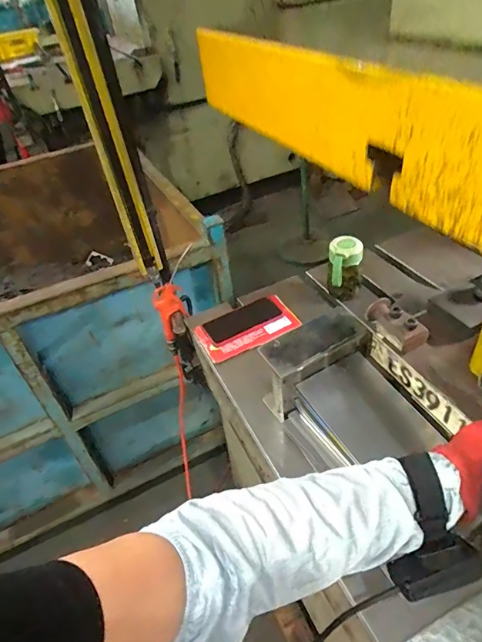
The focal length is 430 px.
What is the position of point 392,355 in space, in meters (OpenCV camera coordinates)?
(0.227, 0.051, 0.645)

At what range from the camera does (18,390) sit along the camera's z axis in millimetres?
1183

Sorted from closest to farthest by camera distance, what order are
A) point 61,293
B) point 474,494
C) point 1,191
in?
1. point 474,494
2. point 61,293
3. point 1,191

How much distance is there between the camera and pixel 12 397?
46.83 inches

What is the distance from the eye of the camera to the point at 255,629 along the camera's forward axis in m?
1.219

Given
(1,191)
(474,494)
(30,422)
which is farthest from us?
(1,191)

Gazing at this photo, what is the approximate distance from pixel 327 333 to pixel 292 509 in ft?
1.277

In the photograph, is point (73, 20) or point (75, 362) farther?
point (75, 362)

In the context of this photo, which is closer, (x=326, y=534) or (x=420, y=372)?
(x=326, y=534)

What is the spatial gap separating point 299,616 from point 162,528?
1.051m

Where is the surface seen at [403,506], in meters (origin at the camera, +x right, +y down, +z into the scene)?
(0.127, 0.146, 0.337)

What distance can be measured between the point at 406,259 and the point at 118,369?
89.5cm

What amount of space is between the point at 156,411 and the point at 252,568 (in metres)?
1.278

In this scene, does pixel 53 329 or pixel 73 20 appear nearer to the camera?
pixel 73 20

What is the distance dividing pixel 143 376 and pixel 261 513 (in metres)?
1.124

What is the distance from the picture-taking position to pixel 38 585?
700 mm

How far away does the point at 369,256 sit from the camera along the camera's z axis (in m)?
0.925

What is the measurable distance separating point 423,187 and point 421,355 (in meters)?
0.376

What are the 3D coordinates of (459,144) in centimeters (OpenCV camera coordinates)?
(13.1, -10.6, 25.8)

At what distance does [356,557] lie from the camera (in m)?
0.331

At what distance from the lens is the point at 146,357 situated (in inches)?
54.07

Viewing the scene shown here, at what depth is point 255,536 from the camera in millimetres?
311

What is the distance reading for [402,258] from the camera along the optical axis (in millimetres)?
994
